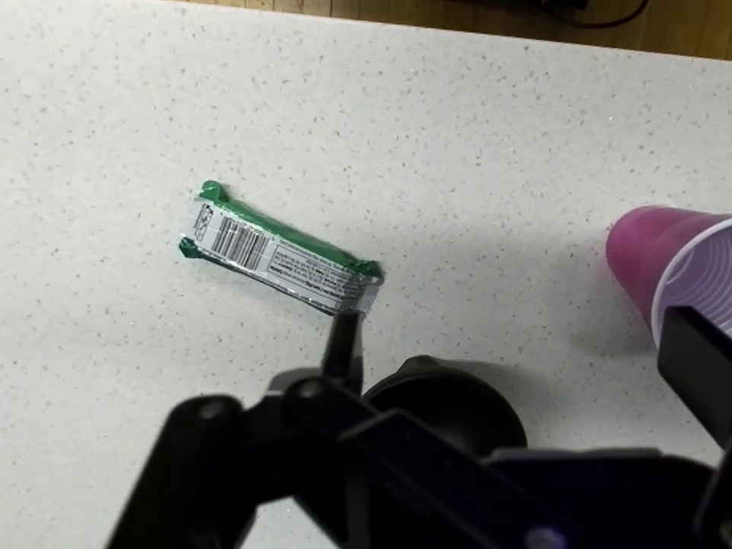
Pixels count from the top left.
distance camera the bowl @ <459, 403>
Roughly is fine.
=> 352 millimeters
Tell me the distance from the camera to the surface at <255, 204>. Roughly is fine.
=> 377 millimeters
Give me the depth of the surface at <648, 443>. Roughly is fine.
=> 404 millimeters
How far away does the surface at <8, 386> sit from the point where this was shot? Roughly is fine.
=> 430 millimeters
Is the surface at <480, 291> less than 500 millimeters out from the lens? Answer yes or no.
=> yes
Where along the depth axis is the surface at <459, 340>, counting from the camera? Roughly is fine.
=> 393 millimeters
